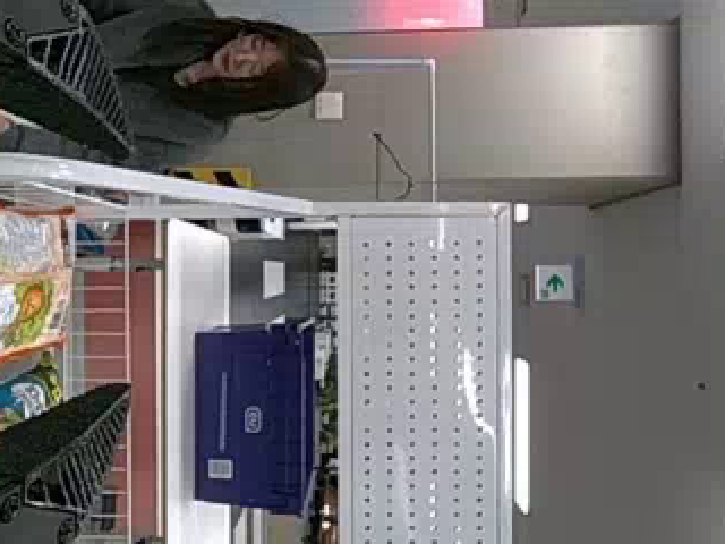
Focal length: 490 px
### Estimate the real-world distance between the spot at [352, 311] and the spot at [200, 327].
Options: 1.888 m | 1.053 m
1.053 m

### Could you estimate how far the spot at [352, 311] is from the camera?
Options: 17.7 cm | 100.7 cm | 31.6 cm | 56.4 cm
56.4 cm

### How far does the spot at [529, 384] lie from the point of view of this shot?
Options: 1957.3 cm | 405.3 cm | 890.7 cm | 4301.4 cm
405.3 cm

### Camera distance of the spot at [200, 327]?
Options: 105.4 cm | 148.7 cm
148.7 cm

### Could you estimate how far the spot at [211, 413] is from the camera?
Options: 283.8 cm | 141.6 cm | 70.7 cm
141.6 cm

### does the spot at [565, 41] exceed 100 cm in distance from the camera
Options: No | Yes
Yes

